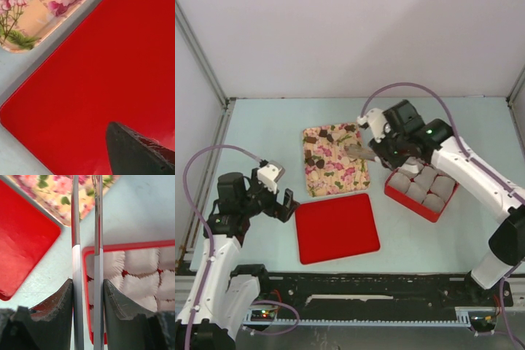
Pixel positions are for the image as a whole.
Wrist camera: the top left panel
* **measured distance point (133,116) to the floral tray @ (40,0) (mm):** 141
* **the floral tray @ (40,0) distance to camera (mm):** 292
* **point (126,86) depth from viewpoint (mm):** 297
